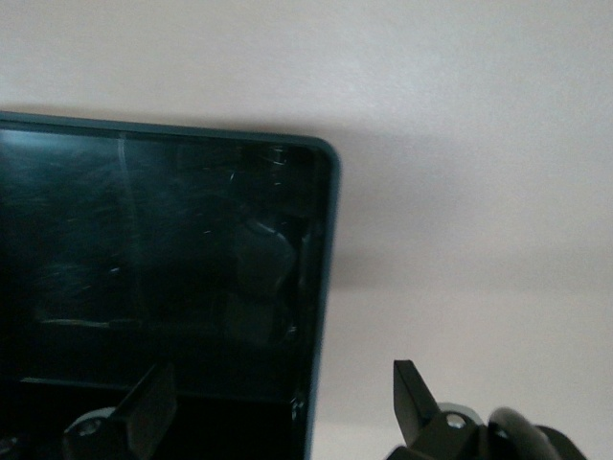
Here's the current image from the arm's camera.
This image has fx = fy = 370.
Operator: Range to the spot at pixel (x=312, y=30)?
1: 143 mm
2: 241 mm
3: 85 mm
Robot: 2
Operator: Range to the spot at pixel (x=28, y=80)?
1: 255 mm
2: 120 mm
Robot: 1
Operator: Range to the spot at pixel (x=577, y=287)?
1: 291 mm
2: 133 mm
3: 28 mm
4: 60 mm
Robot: 1
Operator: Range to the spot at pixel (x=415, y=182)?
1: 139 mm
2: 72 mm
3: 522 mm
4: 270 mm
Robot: 4
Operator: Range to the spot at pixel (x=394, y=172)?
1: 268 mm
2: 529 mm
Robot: 1
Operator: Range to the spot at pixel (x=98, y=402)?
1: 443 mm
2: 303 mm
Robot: 2
